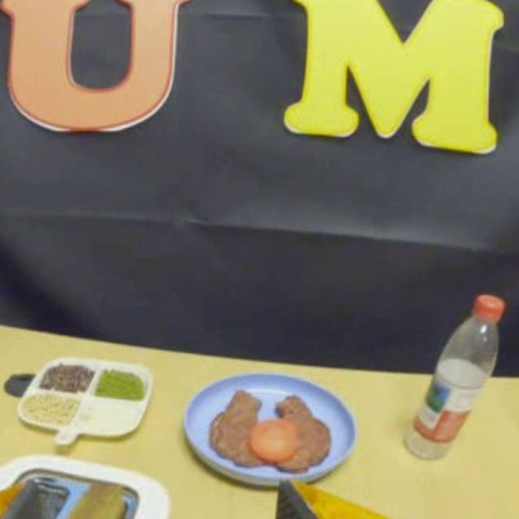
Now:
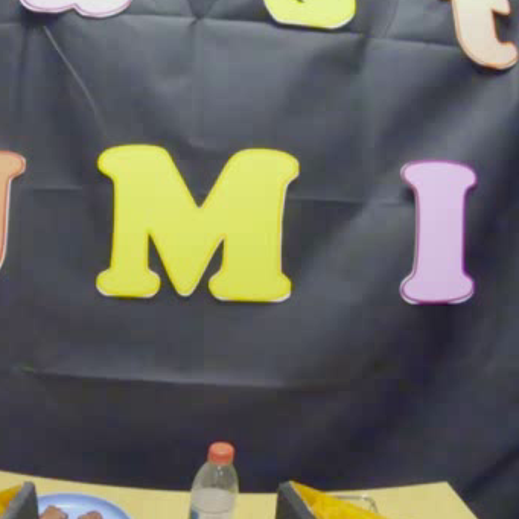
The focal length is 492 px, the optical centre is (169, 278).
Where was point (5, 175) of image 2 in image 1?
[170, 1]
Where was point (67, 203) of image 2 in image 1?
[249, 30]
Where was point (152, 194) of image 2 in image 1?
[351, 24]
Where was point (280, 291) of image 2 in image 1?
[486, 142]
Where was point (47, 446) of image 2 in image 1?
[214, 317]
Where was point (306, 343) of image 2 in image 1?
[509, 204]
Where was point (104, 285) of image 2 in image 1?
[293, 120]
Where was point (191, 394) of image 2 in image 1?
[386, 253]
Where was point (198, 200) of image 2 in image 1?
[402, 35]
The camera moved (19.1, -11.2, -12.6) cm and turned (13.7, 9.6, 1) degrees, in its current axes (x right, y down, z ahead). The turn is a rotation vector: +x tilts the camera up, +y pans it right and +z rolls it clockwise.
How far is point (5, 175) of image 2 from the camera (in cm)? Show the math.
Same point in image 1: (170, 1)
Lens distortion: too large to triangulate
Depth ≈ 86.0 cm
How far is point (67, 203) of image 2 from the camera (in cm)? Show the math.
Same point in image 1: (249, 30)
Lens distortion: too large to triangulate
Depth ≈ 87.5 cm
